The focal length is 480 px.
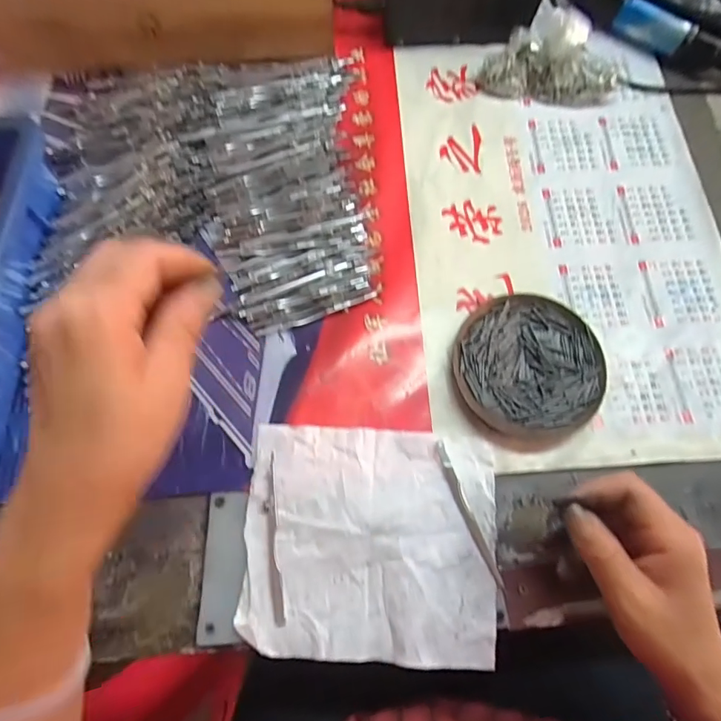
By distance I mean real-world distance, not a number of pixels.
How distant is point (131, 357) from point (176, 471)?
18.2cm

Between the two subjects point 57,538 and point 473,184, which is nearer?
point 57,538

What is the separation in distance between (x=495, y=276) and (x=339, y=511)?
0.236 metres

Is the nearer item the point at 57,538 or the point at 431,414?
the point at 57,538

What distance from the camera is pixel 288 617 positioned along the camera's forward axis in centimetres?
32.6

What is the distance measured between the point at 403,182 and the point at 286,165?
0.356ft

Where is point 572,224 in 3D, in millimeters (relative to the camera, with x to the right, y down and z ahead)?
(196, -126, 434)

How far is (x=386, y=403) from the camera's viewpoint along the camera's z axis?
1.246 ft

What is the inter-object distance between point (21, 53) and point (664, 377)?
67.2cm

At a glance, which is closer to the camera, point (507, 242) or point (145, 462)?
point (145, 462)

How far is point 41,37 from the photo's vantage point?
18.64 inches

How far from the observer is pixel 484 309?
0.392m

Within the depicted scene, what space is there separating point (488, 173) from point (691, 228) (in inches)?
7.65

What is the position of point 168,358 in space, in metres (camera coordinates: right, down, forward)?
(-0.087, -0.001, 0.223)

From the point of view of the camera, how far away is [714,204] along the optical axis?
431 mm

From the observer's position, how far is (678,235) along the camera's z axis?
430 mm

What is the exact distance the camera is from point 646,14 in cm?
47.2

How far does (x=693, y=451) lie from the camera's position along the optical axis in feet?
1.187

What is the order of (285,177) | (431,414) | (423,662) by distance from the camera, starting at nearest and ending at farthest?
(423,662) → (431,414) → (285,177)

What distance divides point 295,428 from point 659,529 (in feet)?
0.800

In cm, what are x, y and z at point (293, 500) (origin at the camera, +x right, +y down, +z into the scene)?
(-4.7, 9.9, 34.9)

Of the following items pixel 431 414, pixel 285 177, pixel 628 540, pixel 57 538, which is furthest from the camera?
pixel 285 177

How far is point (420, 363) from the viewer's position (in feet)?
1.275
